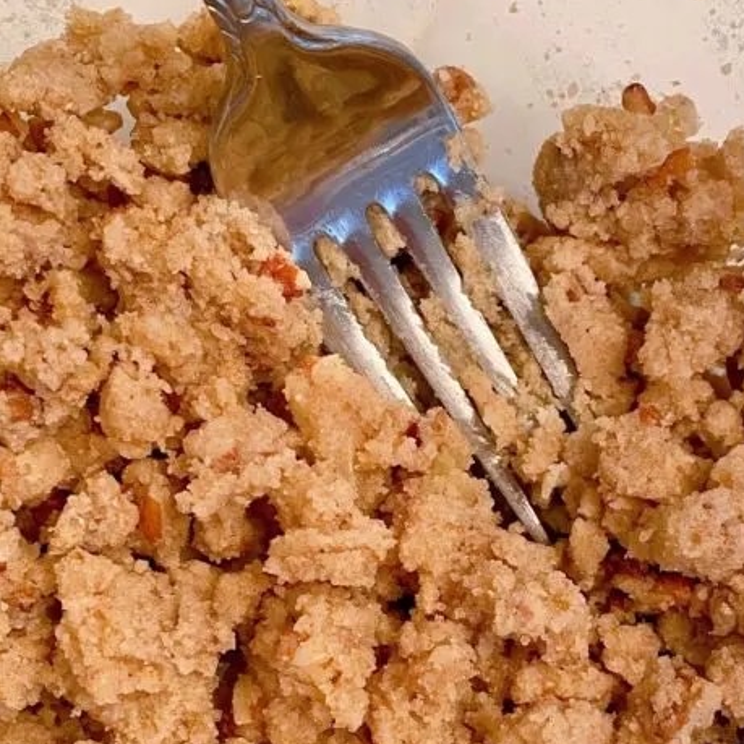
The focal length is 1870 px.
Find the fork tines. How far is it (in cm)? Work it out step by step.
Location: (448, 290)
Opposite edges: (368, 167), (543, 540)
Apparent span = sqrt((543 - 368)^2 + (540 - 167)^2) = 412 px
Real span: about 4.1 cm
Distance = focal length * real span / apparent span = 1870 * 4.1 / 412 = 18.6 cm
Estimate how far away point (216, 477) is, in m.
0.178
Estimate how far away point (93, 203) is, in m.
0.184
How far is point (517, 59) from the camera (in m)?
0.206
